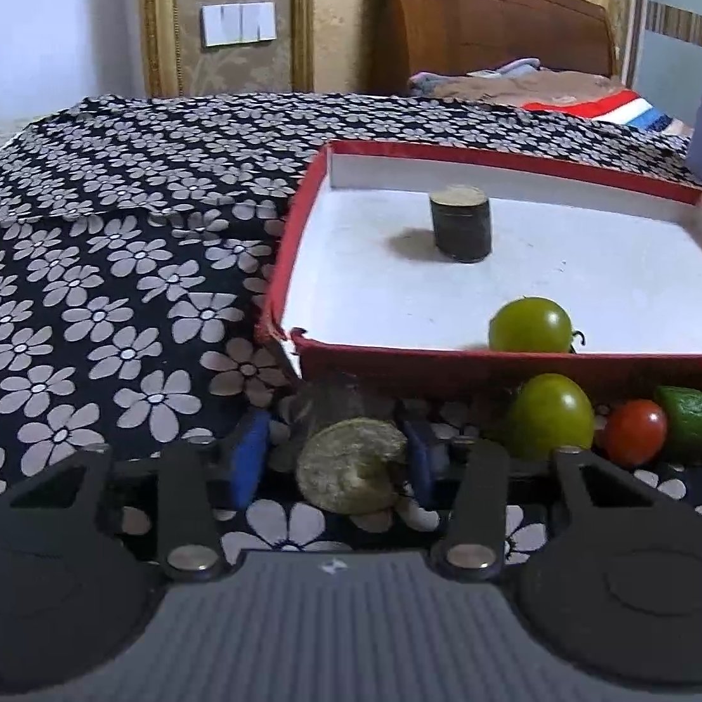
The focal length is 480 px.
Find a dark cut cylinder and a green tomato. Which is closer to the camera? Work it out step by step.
Dark cut cylinder: pixel (462, 224), depth ≈ 24.7 cm
Green tomato: pixel (529, 324), depth ≈ 17.5 cm
Compare the depths: 17.5 < 24.7
Answer: green tomato
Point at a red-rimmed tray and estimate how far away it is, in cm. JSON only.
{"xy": [670, 290], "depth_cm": 24.3}
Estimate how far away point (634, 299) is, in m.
0.236
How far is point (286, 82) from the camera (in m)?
1.039
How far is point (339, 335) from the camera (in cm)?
20.9
